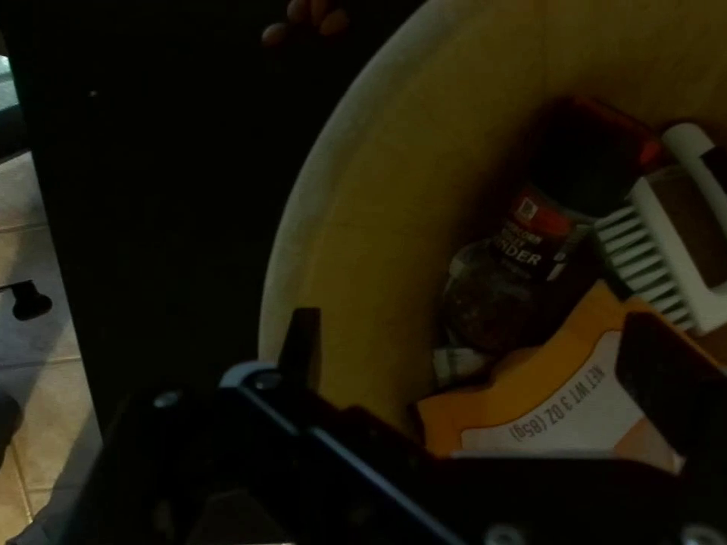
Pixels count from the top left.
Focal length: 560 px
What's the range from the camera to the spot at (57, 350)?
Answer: 1.292 metres
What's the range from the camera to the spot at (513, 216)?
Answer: 0.247 metres
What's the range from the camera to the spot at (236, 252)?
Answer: 0.353 metres
